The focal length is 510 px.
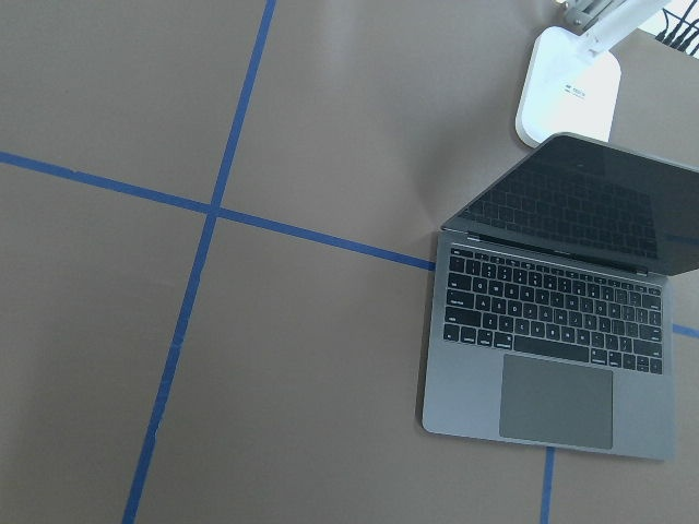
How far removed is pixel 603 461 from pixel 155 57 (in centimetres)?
64.8

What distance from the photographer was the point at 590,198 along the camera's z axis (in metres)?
0.451

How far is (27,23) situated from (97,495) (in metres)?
0.460

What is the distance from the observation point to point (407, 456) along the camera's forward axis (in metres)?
0.507

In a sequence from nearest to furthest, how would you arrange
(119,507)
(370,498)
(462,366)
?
(119,507) < (370,498) < (462,366)

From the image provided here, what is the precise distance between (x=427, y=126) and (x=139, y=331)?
382 mm

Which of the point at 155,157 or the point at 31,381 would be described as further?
the point at 155,157

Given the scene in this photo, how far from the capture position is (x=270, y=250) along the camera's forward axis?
517mm

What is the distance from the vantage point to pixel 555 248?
578mm

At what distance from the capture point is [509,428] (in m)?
0.532

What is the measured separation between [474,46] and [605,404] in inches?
17.74

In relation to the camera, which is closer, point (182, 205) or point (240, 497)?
point (240, 497)

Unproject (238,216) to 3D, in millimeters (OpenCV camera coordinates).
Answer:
(-113, -48, 516)

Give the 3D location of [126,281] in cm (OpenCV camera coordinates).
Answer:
(-21.1, 1.6, 47.9)

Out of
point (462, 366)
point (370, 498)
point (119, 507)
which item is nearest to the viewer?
point (119, 507)

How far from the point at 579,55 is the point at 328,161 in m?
0.360

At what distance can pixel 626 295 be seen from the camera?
1.965 ft

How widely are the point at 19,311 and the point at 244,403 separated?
0.712 feet

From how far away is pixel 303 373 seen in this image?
1.639ft

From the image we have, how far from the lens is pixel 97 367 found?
18.04 inches

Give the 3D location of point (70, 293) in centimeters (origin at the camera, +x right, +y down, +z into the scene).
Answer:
(-25.6, 2.7, 46.5)

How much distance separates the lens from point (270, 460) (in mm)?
477

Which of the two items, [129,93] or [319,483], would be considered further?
[129,93]
